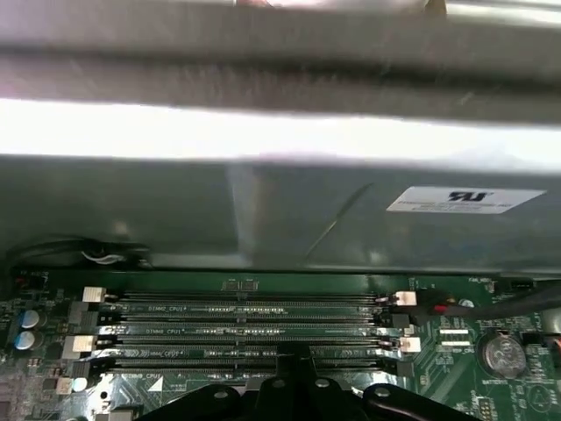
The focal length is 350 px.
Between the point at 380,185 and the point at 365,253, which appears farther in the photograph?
the point at 365,253

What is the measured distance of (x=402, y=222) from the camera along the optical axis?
98 mm

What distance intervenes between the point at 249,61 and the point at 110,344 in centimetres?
16.2

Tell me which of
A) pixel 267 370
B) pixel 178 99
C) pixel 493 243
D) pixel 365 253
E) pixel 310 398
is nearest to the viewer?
pixel 178 99

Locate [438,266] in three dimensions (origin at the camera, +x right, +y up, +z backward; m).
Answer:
(0.077, -0.025, -0.169)

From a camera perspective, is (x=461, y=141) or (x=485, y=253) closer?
(x=461, y=141)

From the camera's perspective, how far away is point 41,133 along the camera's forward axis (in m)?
0.03

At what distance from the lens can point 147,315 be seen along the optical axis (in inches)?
6.51

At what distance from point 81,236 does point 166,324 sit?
59 millimetres

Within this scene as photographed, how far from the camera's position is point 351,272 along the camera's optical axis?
7.14 inches

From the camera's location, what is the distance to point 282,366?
0.12 meters

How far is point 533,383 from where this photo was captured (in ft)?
0.57

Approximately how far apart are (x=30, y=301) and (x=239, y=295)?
101 millimetres

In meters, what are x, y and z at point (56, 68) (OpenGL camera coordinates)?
(-0.022, 0.014, -0.034)

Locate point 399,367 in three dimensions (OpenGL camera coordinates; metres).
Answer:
(0.055, -0.071, -0.159)

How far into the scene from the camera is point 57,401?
0.15 metres

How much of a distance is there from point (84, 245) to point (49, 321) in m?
0.05

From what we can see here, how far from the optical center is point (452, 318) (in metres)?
0.18

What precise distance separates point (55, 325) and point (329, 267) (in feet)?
0.44

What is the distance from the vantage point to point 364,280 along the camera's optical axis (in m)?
0.18

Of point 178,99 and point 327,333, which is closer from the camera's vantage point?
point 178,99

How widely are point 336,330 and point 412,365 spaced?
1.47 inches

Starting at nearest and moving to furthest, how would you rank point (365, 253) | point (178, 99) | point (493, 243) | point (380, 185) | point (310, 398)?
point (178, 99), point (380, 185), point (310, 398), point (493, 243), point (365, 253)
